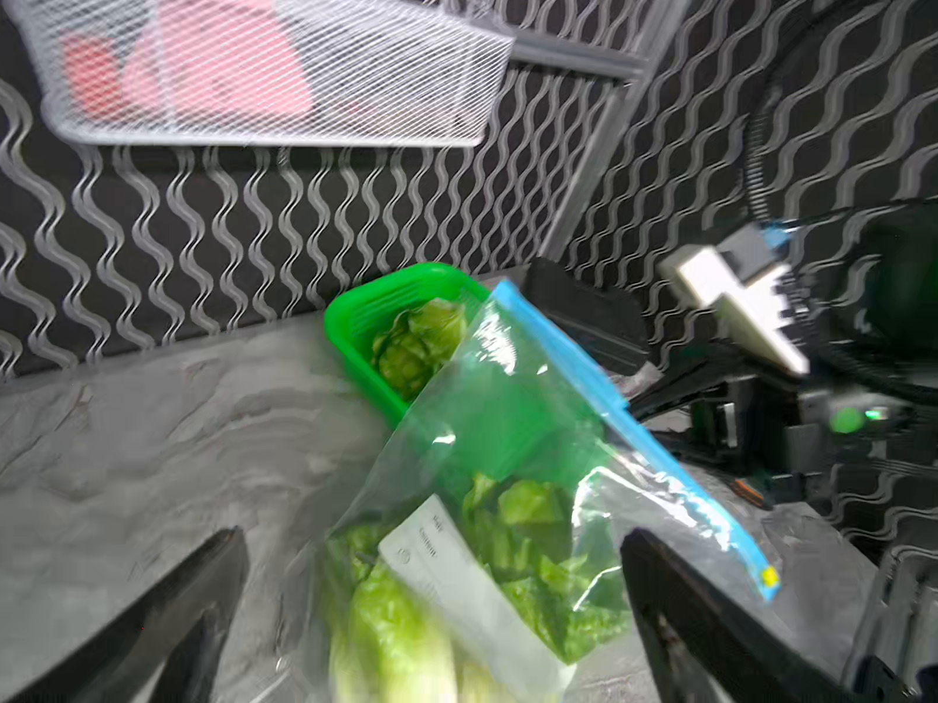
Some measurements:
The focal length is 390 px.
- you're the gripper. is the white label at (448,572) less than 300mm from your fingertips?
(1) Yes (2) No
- 1
